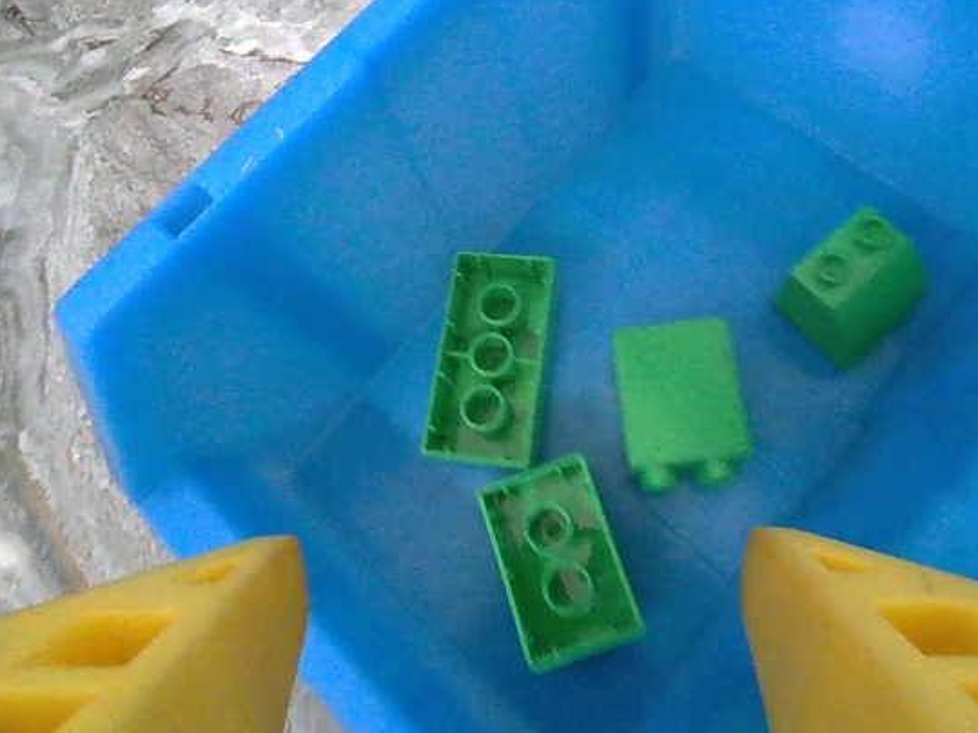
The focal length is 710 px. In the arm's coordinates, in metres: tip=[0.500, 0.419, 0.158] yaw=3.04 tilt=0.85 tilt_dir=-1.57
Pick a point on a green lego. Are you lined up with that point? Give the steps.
Green lego: at (570, 592)
Going straight down, the gripper lands at: (572, 584)
Gap right in the image ≈ -0.001 m
Gap up in the image ≈ -0.002 m
Image right, in the arm's axes = (cos(yaw), sin(yaw)) = (cos(3.04), sin(3.04)) = (-0.995, 0.101)
Image up, in the arm's axes = (-sin(yaw), cos(yaw)) = (-0.101, -0.995)
Move = gap right · image right + gap up · image up = -0.001 · (-0.995, 0.101) + (-0.002) · (-0.101, -0.995) = (0.001, 0.002) m
New position = tip + move = (0.500, 0.419) + (0.001, 0.002) = (0.501, 0.421) m
Length of the move = √(0.001² + 0.002²) = 0.002 m
Lined up (within 0.02 m)? 0.002 < 0.02, so yes
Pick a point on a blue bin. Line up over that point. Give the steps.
Blue bin: at (650, 71)
Going straight down, the gripper lands at: (572, 584)
Gap right in the image ≈ 0.035 m
Gap up in the image ≈ 0.167 m
Image right, in the arm's axes = (cos(yaw), sin(yaw)) = (cos(3.04), sin(3.04)) = (-0.995, 0.101)
Image up, in the arm's axes = (-sin(yaw), cos(yaw)) = (-0.101, -0.995)
Move = gap right · image right + gap up · image up = 0.035 · (-0.995, 0.101) + 0.167 · (-0.101, -0.995) = (-0.052, -0.163) m
New position = tip + move = (0.500, 0.419) + (-0.052, -0.163) = (0.448, 0.256) m
Length of the move = √((-0.052)² + (-0.163)²) = 0.171 m
Lined up before the move (within 0.02 m)? 0.171 ≥ 0.02, so no
